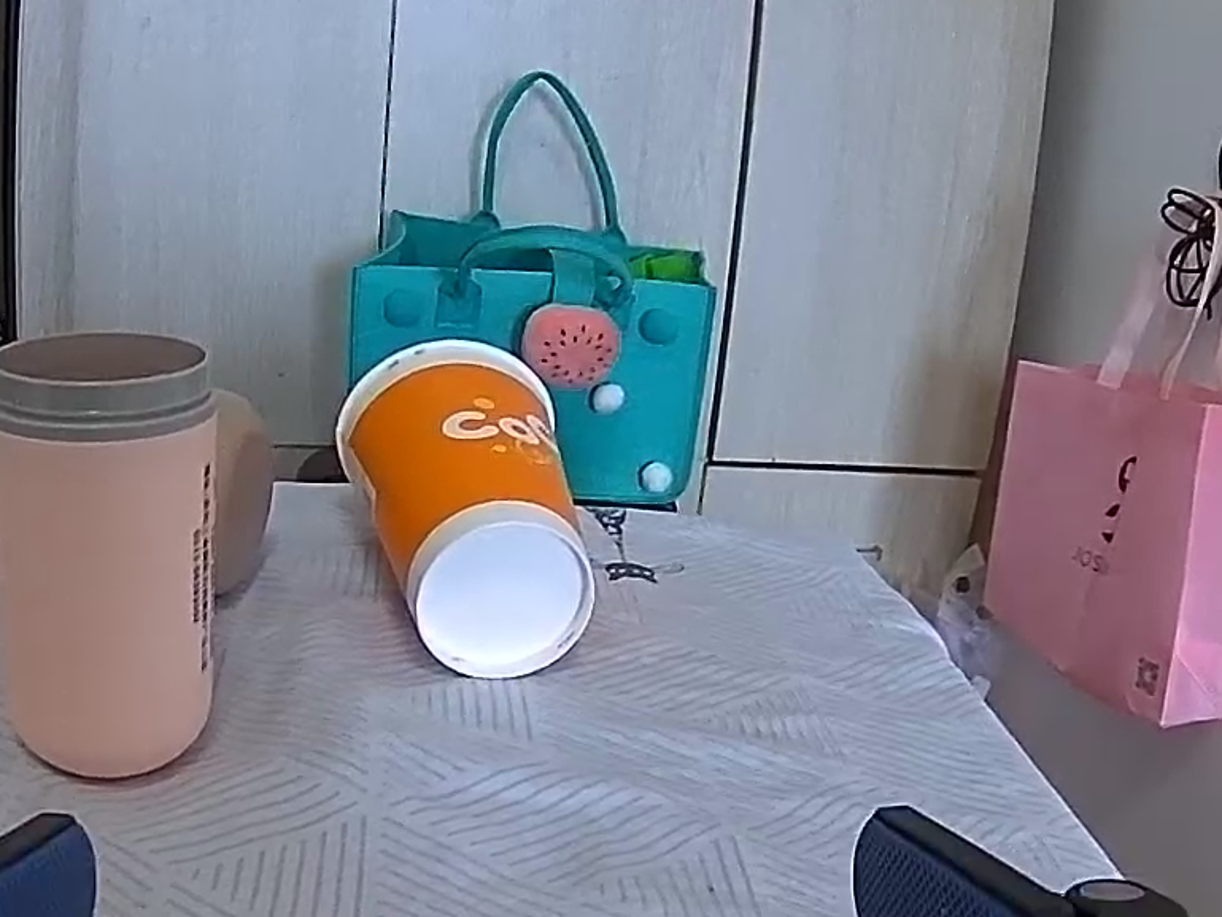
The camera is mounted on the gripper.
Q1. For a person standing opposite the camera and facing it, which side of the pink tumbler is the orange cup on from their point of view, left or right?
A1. left

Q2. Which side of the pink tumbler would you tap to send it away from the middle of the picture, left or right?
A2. right

